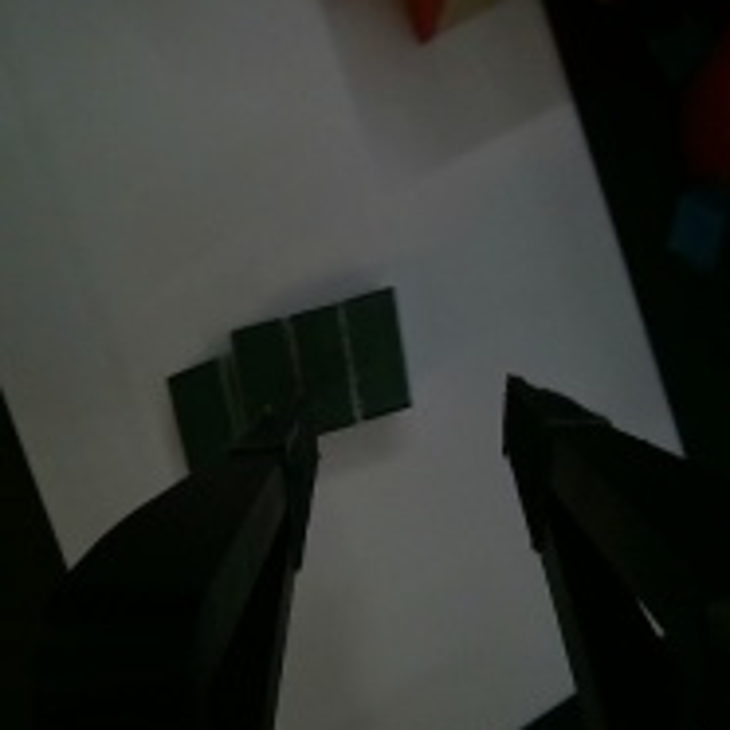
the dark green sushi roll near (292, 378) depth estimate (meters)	0.239
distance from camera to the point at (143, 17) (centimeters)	26.9
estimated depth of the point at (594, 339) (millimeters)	293
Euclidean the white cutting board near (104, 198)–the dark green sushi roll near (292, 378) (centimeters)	11.1
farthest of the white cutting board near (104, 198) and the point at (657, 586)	white cutting board near (104, 198)
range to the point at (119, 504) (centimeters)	28.0
